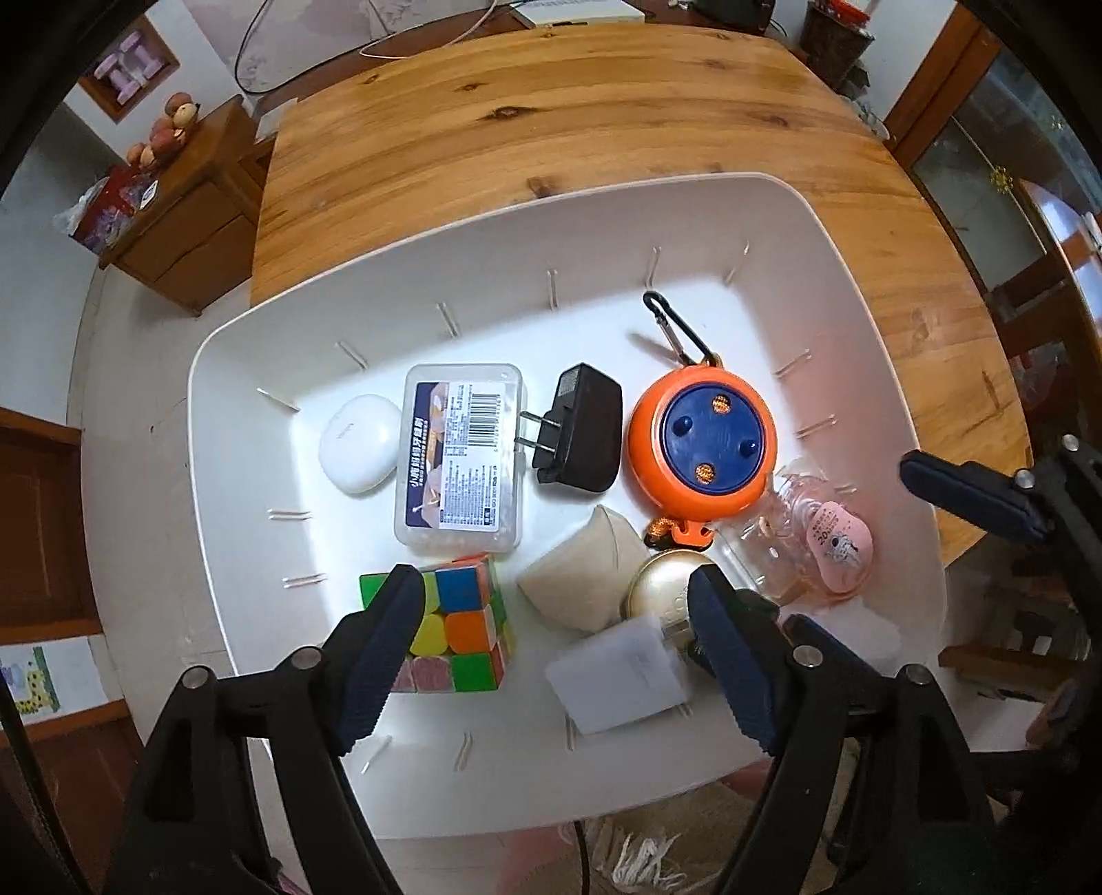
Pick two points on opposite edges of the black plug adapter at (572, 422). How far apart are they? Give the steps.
True size: about 5.7 cm
Edge pixels: (564, 483), (580, 363)
Size in pixels = sqrt((580 - 564)^2 + (483 - 363)^2) = 121 px
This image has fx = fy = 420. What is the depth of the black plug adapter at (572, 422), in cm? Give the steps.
Distance from the camera = focal length * true size / size in pixels = 420 * 5.7 / 121 = 19.8 cm
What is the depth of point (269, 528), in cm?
18.2
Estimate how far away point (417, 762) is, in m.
0.177
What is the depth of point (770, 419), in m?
0.188
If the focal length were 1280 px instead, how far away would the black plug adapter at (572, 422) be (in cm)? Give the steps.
Distance from the camera = focal length * true size / size in pixels = 1280 * 5.7 / 121 = 60.3 cm
